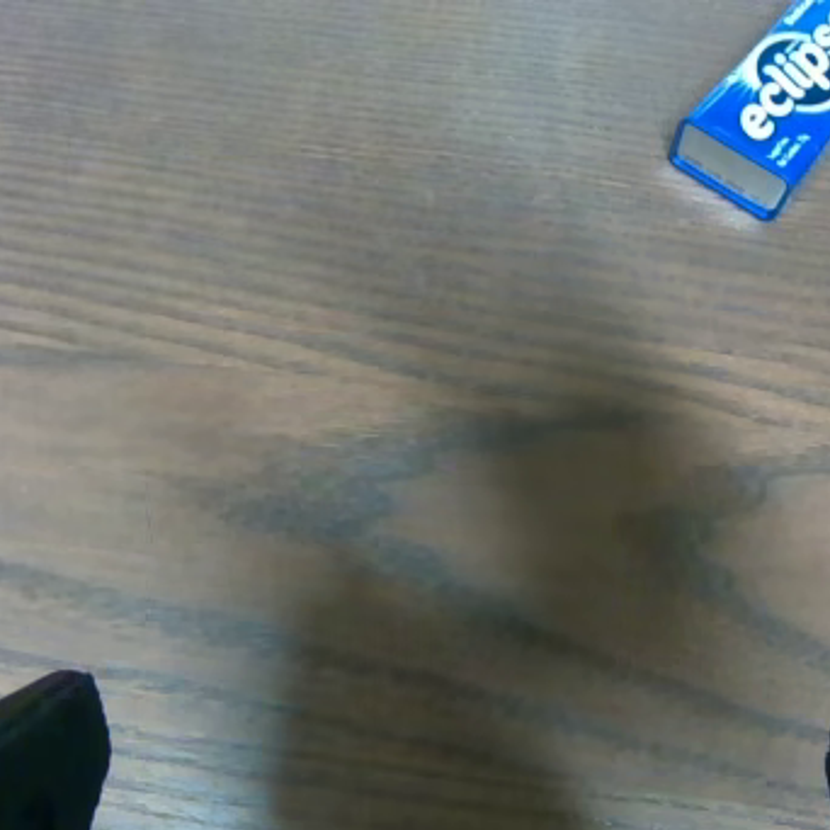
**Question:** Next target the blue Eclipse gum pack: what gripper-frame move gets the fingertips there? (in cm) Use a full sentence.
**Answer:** In gripper coordinates, the offset from the fingertips to the blue Eclipse gum pack is 8.3 cm to the right, 5.0 cm up and 17.0 cm forward.

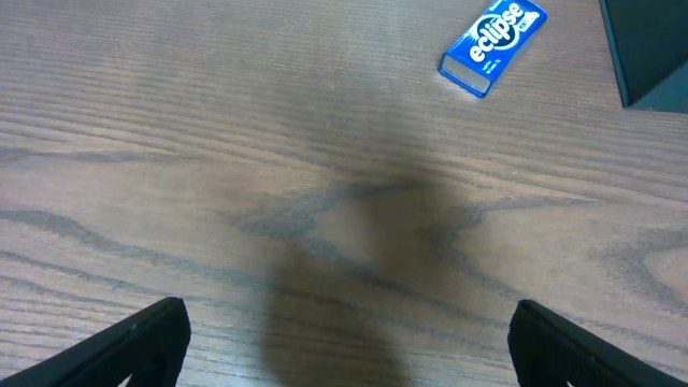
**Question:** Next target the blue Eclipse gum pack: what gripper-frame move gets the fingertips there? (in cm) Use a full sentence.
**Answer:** In gripper coordinates, the offset from the fingertips to the blue Eclipse gum pack is 8.3 cm to the right, 5.0 cm up and 17.0 cm forward.

